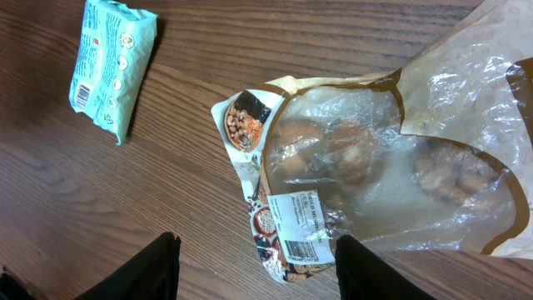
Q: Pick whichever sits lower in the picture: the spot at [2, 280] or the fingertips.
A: the spot at [2, 280]
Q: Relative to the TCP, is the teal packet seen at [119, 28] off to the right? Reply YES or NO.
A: NO
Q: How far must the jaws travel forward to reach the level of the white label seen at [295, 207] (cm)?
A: 6.8
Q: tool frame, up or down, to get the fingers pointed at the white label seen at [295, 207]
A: down
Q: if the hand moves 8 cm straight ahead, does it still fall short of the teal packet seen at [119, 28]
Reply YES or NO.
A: YES
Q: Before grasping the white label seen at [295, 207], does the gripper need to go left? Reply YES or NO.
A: NO
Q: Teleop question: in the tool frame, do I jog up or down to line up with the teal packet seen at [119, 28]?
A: up
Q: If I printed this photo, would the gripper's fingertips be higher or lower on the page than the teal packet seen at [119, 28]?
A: lower
